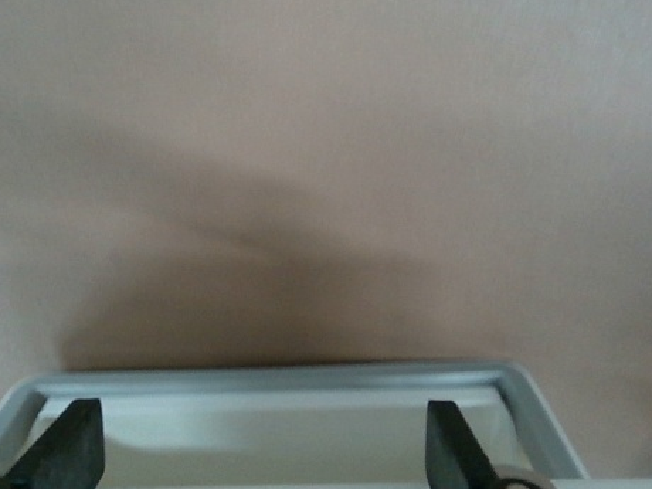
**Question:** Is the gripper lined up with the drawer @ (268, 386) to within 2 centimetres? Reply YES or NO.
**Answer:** NO.

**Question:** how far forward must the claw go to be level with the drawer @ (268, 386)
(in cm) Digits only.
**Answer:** 13.1

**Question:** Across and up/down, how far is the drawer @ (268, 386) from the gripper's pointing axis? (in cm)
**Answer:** left by 0.7 / down by 3.7

